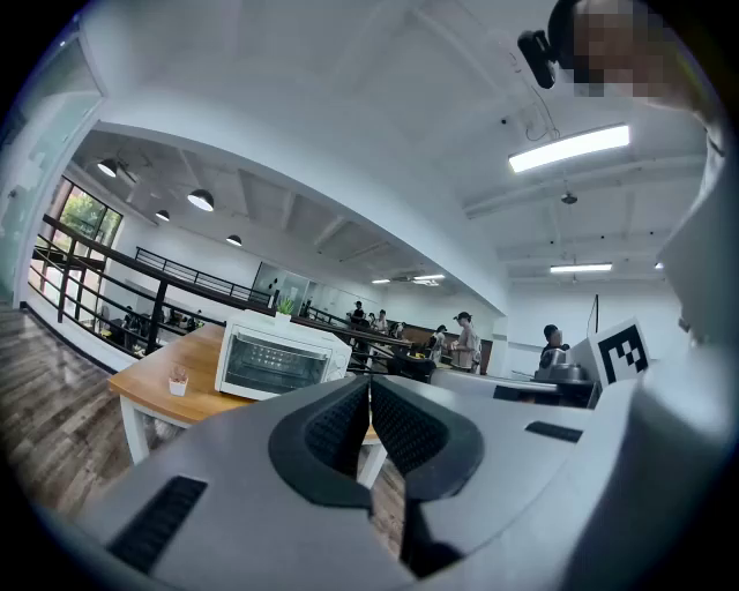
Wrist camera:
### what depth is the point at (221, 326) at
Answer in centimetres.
I'd estimate 105.1 centimetres.

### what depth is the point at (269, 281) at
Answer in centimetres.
I'd estimate 552.6 centimetres.

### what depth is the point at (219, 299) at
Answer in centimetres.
I'd estimate 107.6 centimetres.

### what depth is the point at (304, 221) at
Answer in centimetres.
I'd estimate 455.5 centimetres.

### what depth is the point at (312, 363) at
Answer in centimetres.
I'd estimate 70.5 centimetres.

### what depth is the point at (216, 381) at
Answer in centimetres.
I'd estimate 39.9 centimetres.

